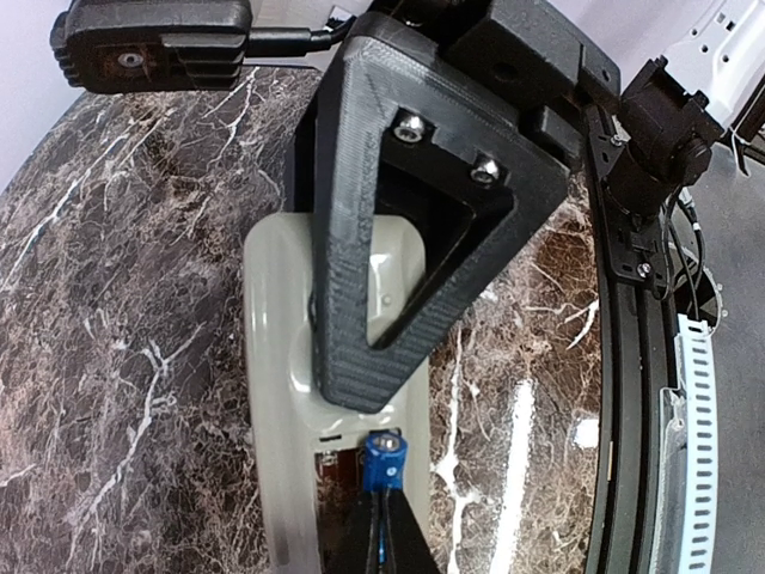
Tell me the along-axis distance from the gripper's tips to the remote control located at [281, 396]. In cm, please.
1.2 cm
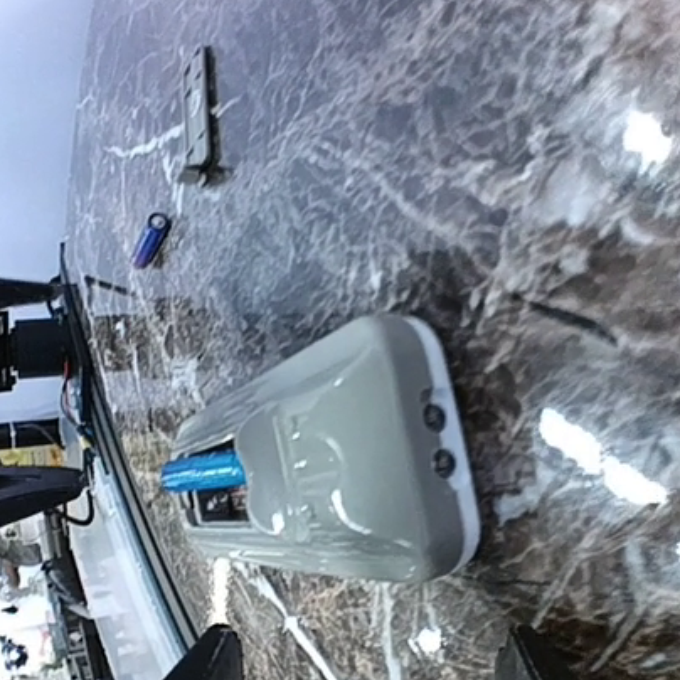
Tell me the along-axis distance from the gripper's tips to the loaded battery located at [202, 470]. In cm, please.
6.3 cm
